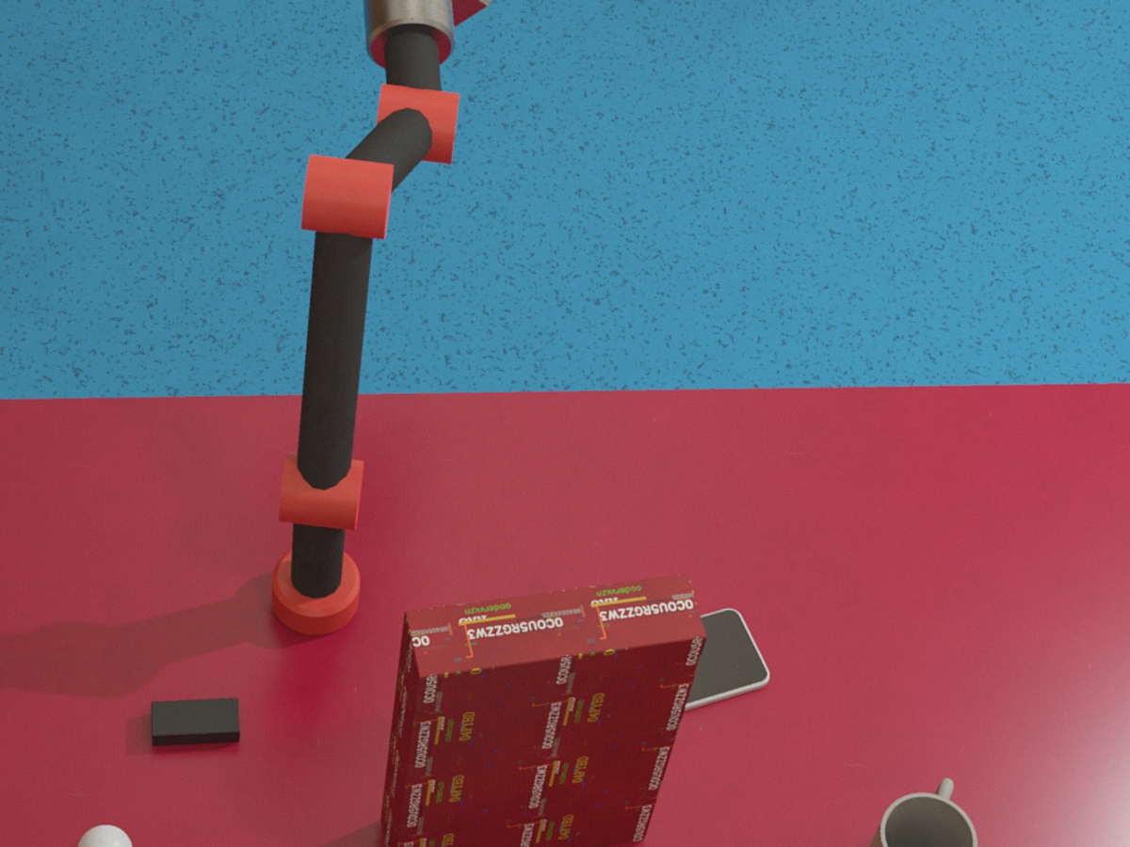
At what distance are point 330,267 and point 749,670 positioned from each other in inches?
19.90

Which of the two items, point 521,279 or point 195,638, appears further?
point 521,279

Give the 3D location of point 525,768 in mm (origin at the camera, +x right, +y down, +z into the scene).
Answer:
(-27, 242, 1736)

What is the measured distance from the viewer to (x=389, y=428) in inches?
81.84

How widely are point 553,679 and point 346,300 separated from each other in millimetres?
306

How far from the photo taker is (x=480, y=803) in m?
1.765

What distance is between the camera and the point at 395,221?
3064 millimetres

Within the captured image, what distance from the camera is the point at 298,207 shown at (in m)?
3.060

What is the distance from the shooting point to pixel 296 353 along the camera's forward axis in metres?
2.927

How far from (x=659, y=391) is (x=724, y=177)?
1083mm

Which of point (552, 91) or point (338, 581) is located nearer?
point (338, 581)

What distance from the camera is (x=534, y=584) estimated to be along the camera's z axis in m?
2.004

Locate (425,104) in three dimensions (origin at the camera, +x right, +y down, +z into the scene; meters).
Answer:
(-0.101, -0.231, 1.790)

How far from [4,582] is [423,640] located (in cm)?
48.6

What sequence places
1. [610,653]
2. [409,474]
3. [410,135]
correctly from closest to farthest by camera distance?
[610,653] → [410,135] → [409,474]

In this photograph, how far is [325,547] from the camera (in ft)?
6.150

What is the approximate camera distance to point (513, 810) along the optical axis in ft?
5.863
